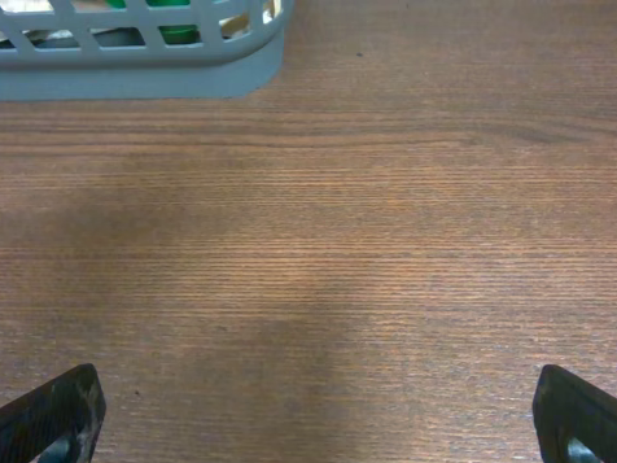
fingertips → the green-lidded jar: 21.9 cm
